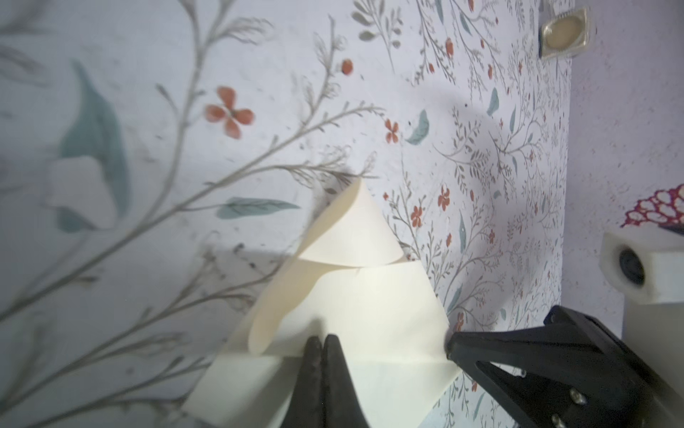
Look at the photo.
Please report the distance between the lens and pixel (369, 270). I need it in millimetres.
114 millimetres from the camera.

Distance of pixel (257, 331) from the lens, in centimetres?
About 8.4 centimetres.

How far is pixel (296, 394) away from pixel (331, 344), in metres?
approx 0.021 metres

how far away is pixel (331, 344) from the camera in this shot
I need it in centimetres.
Its depth is about 8.6 centimetres.

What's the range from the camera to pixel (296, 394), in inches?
About 2.7 inches.

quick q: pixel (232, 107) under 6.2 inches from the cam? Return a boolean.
true

